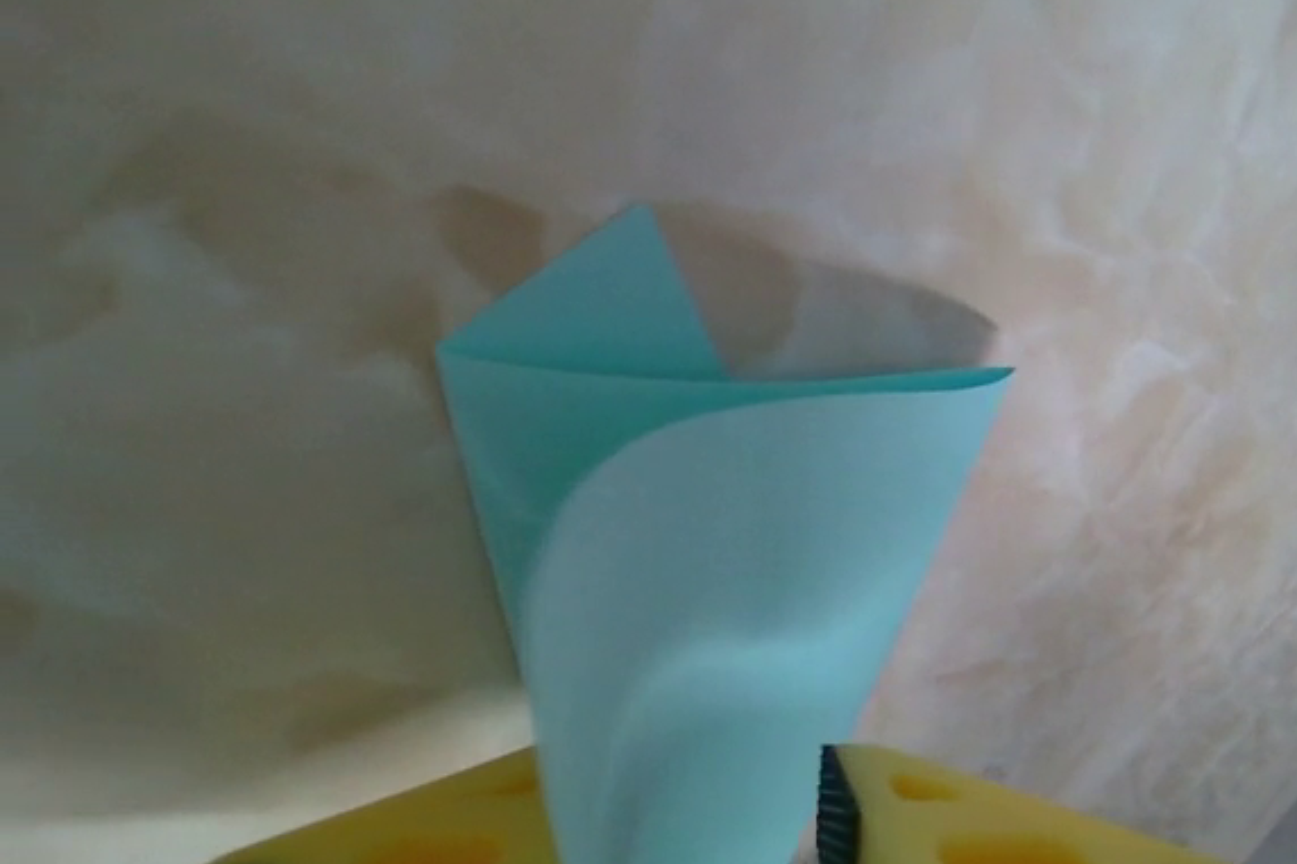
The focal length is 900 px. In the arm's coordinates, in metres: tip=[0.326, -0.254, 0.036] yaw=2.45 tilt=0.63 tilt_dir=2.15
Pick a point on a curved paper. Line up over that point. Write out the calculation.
Curved paper: at (726, 586)
Where the gripper would land: (635, 677)
Error right in the picture: about 0.012 m
Error up in the picture: about 0.010 m
Picture right, in the arm's axes = (cos(yaw), sin(yaw)) = (cos(2.45), sin(2.45)) = (-0.770, 0.638)
Picture up, in the arm's axes = (-sin(yaw), cos(yaw)) = (-0.638, -0.770)
Move = error right * picture right + error up * picture up = 0.012 * (-0.770, 0.638) + 0.010 * (-0.638, -0.770) = (-0.016, 0.000) m
New position = tip + move = (0.326, -0.254) + (-0.016, 0.000) = (0.310, -0.254) m
Distance to move = sqrt((-0.016)^2 + 0.000^2) = 0.016 m
Lined up to begin with (within 0.02 m)? 0.016 < 0.02, so yes
